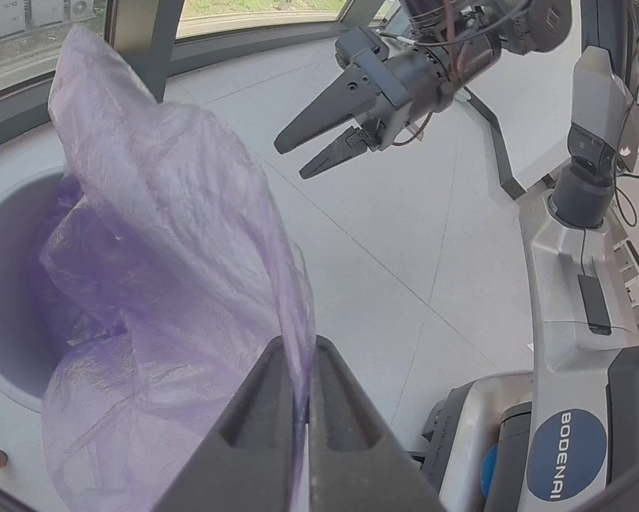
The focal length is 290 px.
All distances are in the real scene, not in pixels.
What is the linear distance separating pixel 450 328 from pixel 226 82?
3.078 ft

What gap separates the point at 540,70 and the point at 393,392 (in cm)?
264.4

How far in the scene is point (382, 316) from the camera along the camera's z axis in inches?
26.05

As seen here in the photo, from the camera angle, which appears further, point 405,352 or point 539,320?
point 405,352

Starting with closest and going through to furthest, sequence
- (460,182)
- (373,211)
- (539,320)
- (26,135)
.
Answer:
(539,320)
(26,135)
(373,211)
(460,182)

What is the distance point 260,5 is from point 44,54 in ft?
2.529

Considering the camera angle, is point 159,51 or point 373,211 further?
point 373,211

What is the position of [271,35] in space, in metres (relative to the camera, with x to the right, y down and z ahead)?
(-0.173, -0.829, 0.890)

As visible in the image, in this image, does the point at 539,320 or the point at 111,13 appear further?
the point at 111,13

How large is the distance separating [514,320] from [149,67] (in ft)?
4.402

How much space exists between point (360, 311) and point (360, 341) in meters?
0.063

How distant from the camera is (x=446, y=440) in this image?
0.380 m

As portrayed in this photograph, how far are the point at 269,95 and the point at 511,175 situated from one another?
1495 mm

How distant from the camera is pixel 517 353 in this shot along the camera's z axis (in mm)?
908

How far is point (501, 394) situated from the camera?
1.406ft

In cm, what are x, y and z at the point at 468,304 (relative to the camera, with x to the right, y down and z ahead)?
(45.6, 16.0, 86.3)

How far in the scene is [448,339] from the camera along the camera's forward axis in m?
0.748

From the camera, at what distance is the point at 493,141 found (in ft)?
6.548

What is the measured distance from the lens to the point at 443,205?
3.429 feet

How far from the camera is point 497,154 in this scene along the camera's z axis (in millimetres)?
1827

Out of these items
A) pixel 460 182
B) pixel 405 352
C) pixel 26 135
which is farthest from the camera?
pixel 460 182

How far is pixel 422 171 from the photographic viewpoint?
107.5 cm

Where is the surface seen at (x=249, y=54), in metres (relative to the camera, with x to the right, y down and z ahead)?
(-0.240, -0.699, 0.841)
